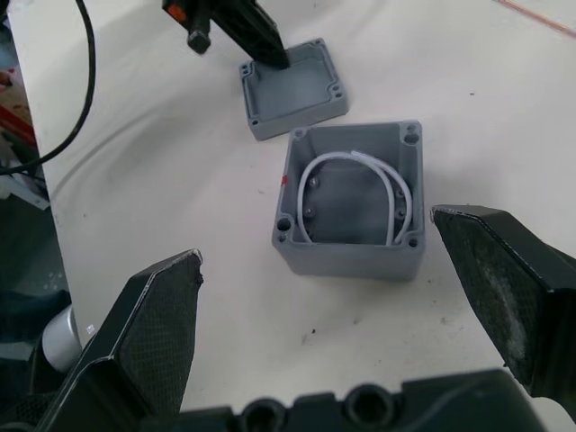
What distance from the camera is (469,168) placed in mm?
211

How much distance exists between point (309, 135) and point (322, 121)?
6.0 cm

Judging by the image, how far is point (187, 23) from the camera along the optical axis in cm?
23.6

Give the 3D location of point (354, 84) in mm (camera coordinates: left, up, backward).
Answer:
(-47, 96, -260)

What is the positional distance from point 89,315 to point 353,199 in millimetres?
189

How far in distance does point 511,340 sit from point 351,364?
11.5cm

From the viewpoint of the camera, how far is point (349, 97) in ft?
0.833

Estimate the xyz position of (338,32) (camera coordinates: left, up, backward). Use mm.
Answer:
(-40, 151, -293)

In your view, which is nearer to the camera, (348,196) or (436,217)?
(436,217)

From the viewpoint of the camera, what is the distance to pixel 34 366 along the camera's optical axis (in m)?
0.338

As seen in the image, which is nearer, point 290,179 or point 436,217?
point 436,217

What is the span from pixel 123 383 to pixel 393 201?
6.20 inches

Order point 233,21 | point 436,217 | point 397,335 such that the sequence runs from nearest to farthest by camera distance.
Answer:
point 436,217 → point 397,335 → point 233,21

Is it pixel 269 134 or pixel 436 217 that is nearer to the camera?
pixel 436 217

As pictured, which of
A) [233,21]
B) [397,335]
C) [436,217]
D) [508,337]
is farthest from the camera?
[233,21]

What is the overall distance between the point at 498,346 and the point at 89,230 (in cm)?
27.7

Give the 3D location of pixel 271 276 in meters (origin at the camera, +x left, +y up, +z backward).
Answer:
(0.011, -0.036, -0.205)

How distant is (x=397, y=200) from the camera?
0.196 m

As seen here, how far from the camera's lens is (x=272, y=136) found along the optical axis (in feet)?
0.873

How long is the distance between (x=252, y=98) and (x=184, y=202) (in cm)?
9.5

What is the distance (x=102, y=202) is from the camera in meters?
0.279

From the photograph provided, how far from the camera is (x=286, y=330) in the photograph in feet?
0.620

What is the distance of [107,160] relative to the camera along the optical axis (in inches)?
11.77
